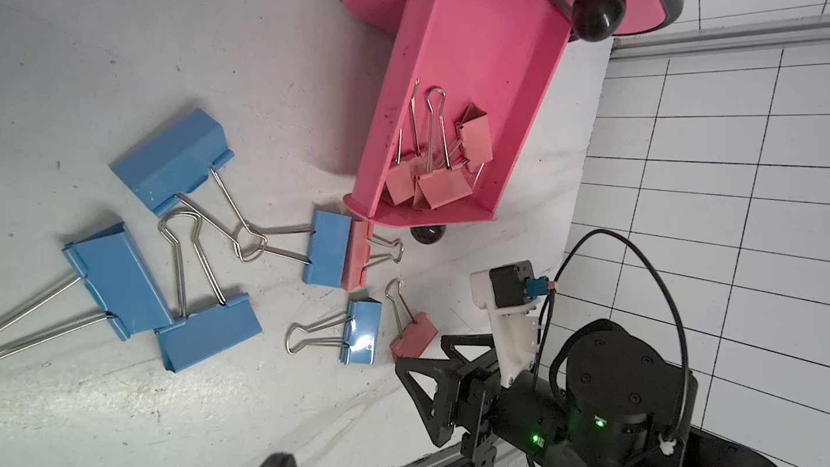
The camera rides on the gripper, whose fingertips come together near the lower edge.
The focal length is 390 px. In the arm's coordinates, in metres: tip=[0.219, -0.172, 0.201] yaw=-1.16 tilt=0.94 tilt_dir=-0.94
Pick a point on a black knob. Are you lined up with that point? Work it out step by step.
Black knob: at (601, 2)
Going straight down, the gripper lands at: (135, 292)
Gap right in the picture ≈ 0.208 m
Gap up in the picture ≈ 0.135 m
Picture right, in the arm's axes = (cos(yaw), sin(yaw)) = (cos(-1.16), sin(-1.16)) = (0.399, -0.917)
Picture up, in the arm's axes = (-sin(yaw), cos(yaw)) = (0.917, 0.399)
Move = gap right × picture right + gap up × picture up = 0.208 × (0.399, -0.917) + 0.135 × (0.917, 0.399) = (0.207, -0.137) m
Goal = tip + move = (0.219, -0.172) + (0.207, -0.137) = (0.426, -0.309) m
Distance to move = √(0.207² + (-0.137)²) = 0.248 m
Lined up (within 0.02 m)? 0.248 ≥ 0.02, so no
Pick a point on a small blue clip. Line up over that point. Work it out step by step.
Small blue clip: at (165, 169)
Going straight down, the gripper lands at: (135, 292)
Gap right in the picture ≈ 0.022 m
Gap up in the picture ≈ 0.054 m
Picture right, in the arm's axes = (cos(yaw), sin(yaw)) = (cos(-1.16), sin(-1.16)) = (0.399, -0.917)
Picture up, in the arm's axes = (-sin(yaw), cos(yaw)) = (0.917, 0.399)
Move = gap right × picture right + gap up × picture up = 0.022 × (0.399, -0.917) + 0.054 × (0.917, 0.399) = (0.058, 0.001) m
Goal = tip + move = (0.219, -0.172) + (0.058, 0.001) = (0.277, -0.171) m
Distance to move = √(0.058² + 0.001²) = 0.058 m
Lined up already (within 0.02 m)? 0.058 ≥ 0.02, so no
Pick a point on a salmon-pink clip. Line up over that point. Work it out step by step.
Salmon-pink clip: at (416, 336)
Going straight down, the gripper lands at: (135, 292)
Gap right in the picture ≈ 0.232 m
Gap up in the picture ≈ -0.125 m
Picture right, in the arm's axes = (cos(yaw), sin(yaw)) = (cos(-1.16), sin(-1.16)) = (0.399, -0.917)
Picture up, in the arm's axes = (-sin(yaw), cos(yaw)) = (0.917, 0.399)
Move = gap right × picture right + gap up × picture up = 0.232 × (0.399, -0.917) + (-0.125) × (0.917, 0.399) = (-0.022, -0.263) m
Goal = tip + move = (0.219, -0.172) + (-0.022, -0.263) = (0.197, -0.435) m
Distance to move = √((-0.022)² + (-0.263)²) = 0.264 m
Lined up already (within 0.02 m)? 0.264 ≥ 0.02, so no
